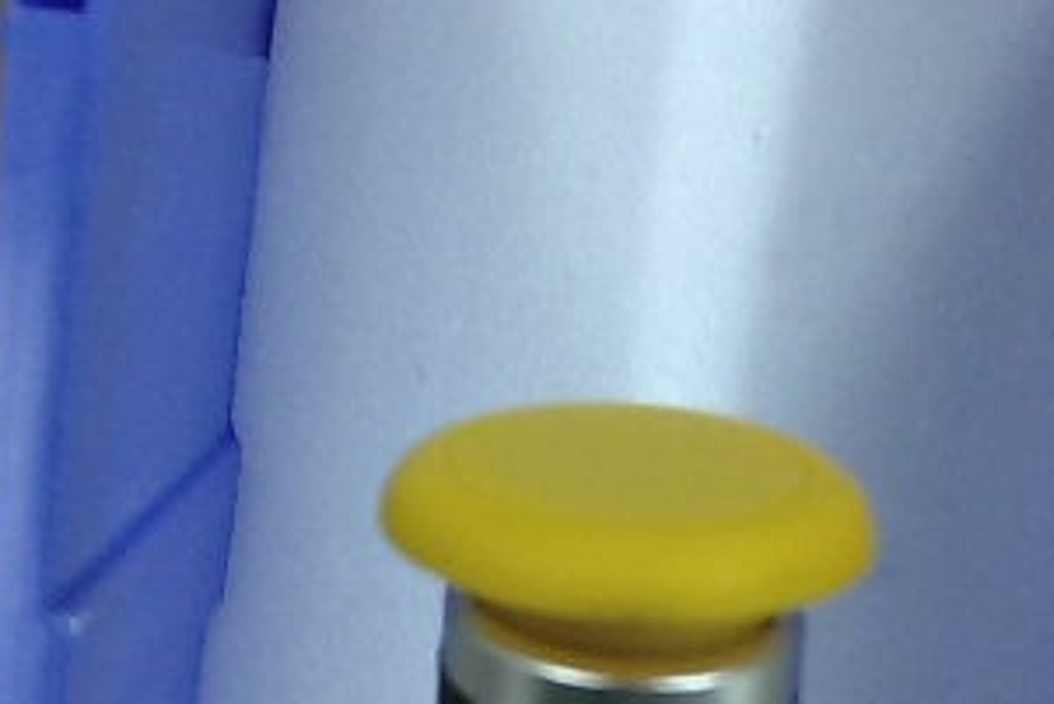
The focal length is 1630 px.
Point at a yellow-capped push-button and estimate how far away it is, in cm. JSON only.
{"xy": [639, 523], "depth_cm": 13.3}
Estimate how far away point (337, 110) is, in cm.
30.1
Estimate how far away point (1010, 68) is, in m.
0.296
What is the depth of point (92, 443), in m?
0.215
